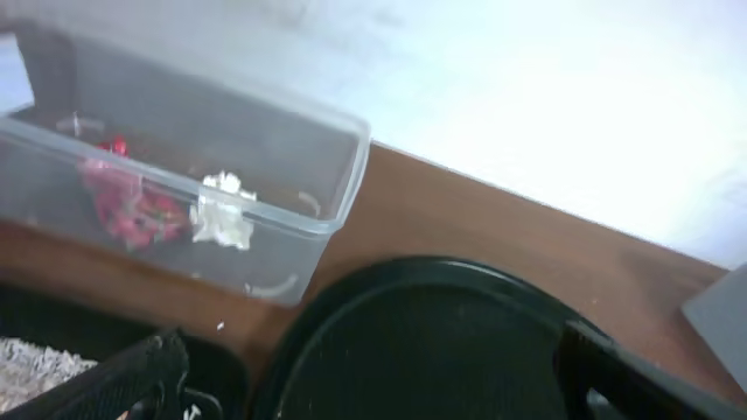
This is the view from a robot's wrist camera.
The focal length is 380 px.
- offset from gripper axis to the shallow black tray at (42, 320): 19.9 centimetres left, 8.5 centimetres down
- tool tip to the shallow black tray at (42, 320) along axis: 10.2 centimetres
